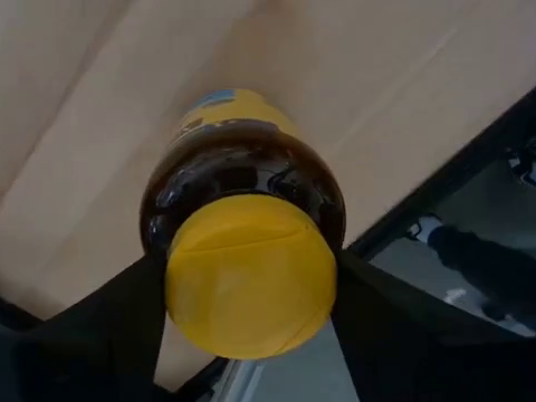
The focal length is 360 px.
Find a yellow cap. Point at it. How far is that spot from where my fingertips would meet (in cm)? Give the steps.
Where the fingertips would meet: pixel (249, 268), depth ≈ 11.0 cm
Yellow cap: pixel (251, 269), depth ≈ 9.1 cm
Forward = object depth - fingertip depth = 9.1 - 11.0 = -1.9 cm
Right of the fingertips ≈ -0.1 cm
Down from the fingertips ≈ -0.3 cm
Total distance = sqrt(forward^2 + right^2 + down^2) = sqrt((-1.9)^2 + (-0.1)^2 + (-0.3)^2) = 1.9 cm
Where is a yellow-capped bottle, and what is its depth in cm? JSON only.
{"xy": [243, 207], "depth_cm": 9.2}
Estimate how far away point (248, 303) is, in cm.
9.3
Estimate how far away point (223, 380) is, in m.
0.276
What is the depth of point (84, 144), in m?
0.219
